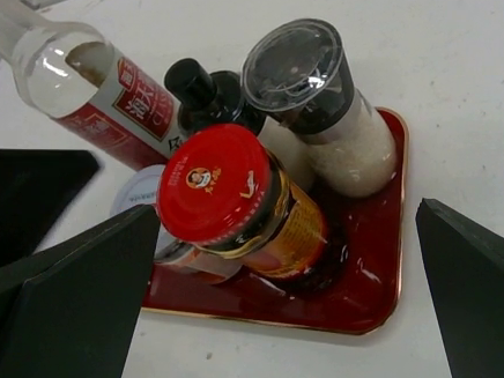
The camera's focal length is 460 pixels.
[request] Is the gap between the fingertips and the tall bottle located at <72, 74> smaller than 0.3 m? Yes or no?
[reply] yes
[request] what sideways move puts the gripper in line with the white-lidded jar located at <182, 258> (meters)? Round it.
[reply] 0.07 left
[request] i need the depth for the white-lidded jar located at <182, 258>
[meters] Round it. Just the number.
[reply] 0.30
